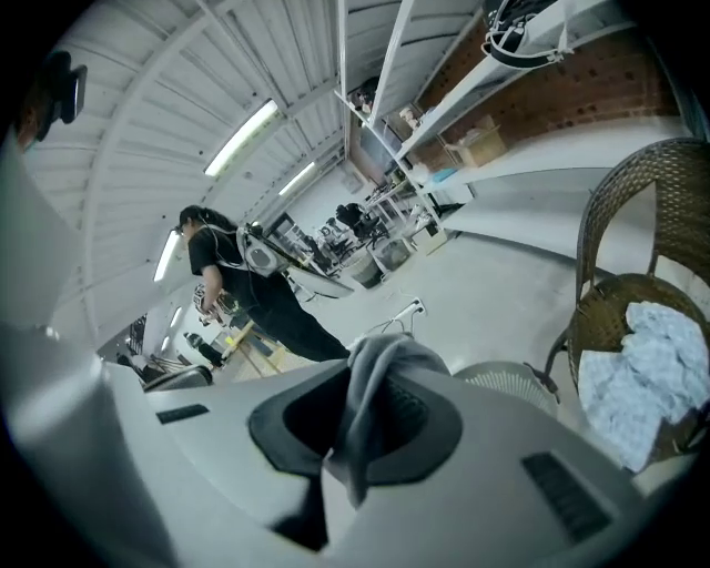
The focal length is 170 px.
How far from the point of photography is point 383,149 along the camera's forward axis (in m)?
1.93

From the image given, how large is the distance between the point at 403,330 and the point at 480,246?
0.98 meters

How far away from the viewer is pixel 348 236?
4.60 metres

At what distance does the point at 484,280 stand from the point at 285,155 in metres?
4.37

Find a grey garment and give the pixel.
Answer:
[362,397]

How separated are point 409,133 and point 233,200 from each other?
3721 mm

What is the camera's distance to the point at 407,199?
3.58 metres

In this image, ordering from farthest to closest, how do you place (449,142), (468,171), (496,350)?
(449,142), (468,171), (496,350)

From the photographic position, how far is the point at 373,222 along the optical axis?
3.45 meters

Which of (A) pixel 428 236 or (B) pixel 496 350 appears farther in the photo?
(A) pixel 428 236

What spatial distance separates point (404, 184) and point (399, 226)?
44.83 inches

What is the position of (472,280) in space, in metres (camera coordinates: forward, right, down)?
(1.069, 0.795, 0.005)

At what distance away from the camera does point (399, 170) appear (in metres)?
2.72

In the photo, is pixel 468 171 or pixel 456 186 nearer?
pixel 468 171

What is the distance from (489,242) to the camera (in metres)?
1.20

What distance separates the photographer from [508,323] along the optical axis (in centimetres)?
66.8

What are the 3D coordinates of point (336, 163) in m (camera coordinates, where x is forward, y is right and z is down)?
(4.892, -0.798, -3.854)

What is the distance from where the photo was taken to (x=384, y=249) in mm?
2239
